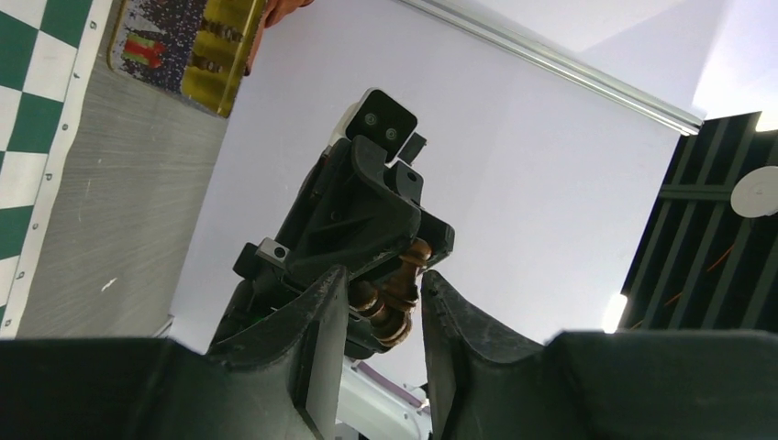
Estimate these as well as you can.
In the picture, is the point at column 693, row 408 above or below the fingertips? Below.
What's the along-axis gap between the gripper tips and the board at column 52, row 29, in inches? 6.3 inches.
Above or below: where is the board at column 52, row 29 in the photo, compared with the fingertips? Above.
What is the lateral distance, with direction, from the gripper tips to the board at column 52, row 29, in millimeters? Left: 202 millimeters.
